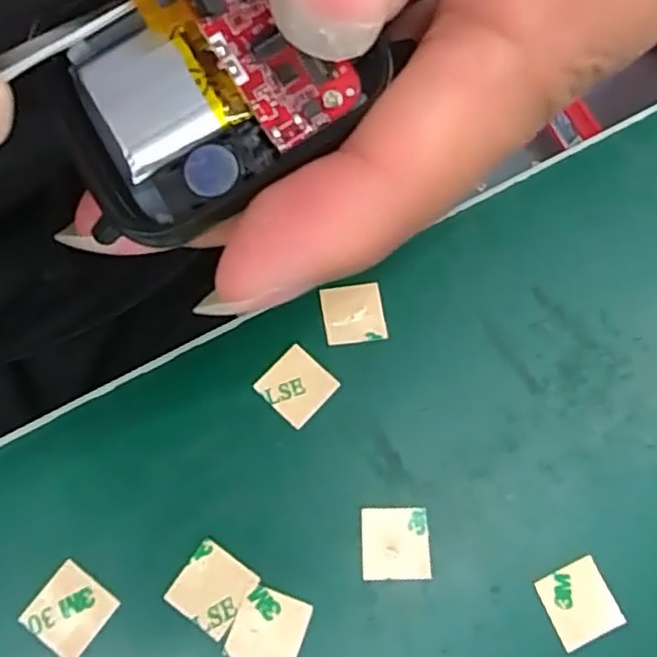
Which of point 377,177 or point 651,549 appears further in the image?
point 651,549

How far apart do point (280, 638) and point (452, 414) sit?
63 millimetres

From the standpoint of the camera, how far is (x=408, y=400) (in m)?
0.16

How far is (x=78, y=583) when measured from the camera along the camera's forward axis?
145 mm

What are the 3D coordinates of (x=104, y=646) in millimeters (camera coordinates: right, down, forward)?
(-48, 68, 142)

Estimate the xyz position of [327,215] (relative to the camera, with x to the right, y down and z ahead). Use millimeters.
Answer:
(0, -13, 76)

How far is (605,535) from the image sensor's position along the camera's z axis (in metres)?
0.15

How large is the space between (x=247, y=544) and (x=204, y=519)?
1.1cm

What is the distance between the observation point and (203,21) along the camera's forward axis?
86 mm

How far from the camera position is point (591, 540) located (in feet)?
0.50

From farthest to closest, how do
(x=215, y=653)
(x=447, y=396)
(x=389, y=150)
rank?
(x=447, y=396)
(x=215, y=653)
(x=389, y=150)

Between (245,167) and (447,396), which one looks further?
(447,396)

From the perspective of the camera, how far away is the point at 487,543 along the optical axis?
15.2 centimetres

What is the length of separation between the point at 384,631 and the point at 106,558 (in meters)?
0.06

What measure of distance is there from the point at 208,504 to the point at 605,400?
0.324 ft

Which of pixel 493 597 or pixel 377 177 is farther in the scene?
pixel 493 597

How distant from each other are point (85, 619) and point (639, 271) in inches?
6.25

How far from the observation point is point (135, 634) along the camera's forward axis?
14.3 cm

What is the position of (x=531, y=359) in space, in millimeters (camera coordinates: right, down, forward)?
(51, 8, 167)

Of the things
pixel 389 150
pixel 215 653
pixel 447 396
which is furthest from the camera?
pixel 447 396

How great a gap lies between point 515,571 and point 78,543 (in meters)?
0.10

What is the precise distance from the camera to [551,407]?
163 millimetres

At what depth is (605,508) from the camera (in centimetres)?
15.6
